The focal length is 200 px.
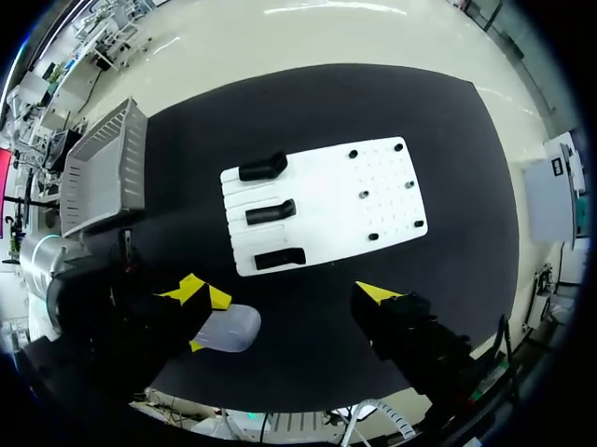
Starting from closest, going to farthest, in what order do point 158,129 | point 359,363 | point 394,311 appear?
point 394,311 → point 359,363 → point 158,129

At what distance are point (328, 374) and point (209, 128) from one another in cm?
47.2

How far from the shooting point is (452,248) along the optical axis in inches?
9.74

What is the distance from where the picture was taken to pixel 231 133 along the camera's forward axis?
0.29m

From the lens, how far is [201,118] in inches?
11.93

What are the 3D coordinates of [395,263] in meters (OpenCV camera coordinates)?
(0.162, 0.068, 0.257)

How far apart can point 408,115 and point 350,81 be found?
0.12 metres

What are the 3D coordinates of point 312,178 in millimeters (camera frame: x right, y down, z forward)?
(35, -55, 273)

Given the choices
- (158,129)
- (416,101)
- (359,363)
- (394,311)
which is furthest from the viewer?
(158,129)

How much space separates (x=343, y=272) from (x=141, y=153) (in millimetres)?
427

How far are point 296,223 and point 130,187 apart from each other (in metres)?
0.29

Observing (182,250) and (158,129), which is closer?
(182,250)

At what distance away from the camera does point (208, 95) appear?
30.7cm

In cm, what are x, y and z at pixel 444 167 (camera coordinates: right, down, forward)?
(27.6, -8.9, 25.7)

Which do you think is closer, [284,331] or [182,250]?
[284,331]

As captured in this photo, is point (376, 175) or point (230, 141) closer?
point (376, 175)

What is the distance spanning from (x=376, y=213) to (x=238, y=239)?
20.0 centimetres

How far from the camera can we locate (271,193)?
276 millimetres

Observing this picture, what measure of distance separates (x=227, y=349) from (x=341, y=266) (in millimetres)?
195

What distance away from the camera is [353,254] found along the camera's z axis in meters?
0.26

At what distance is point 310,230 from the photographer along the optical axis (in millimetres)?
268

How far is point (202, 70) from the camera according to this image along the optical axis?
0.922 feet

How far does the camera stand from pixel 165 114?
31.4cm
